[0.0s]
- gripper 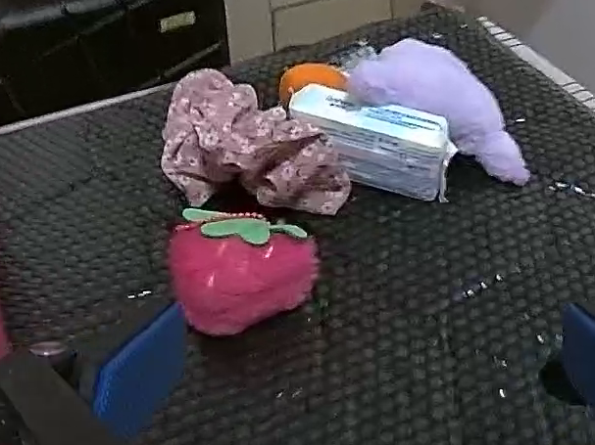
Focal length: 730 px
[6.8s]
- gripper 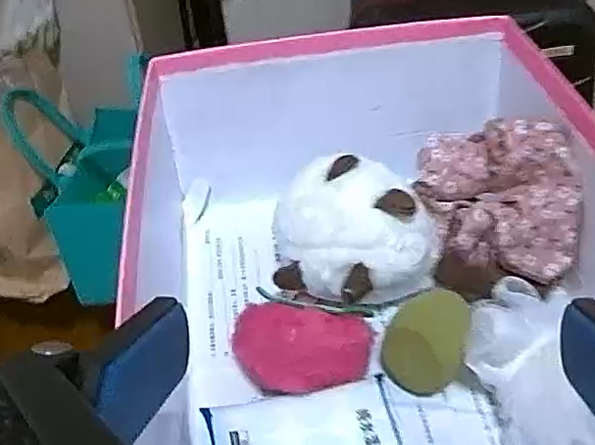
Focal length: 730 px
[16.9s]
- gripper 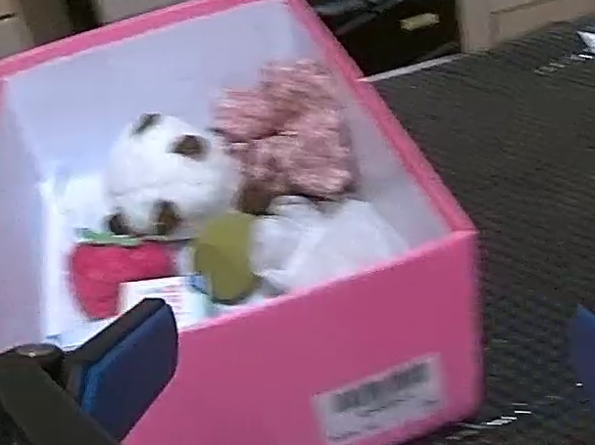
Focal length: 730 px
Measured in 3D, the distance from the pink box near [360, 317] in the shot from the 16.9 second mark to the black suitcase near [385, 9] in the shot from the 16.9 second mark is 34 in.
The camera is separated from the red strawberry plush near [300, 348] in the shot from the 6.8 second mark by 12 in.
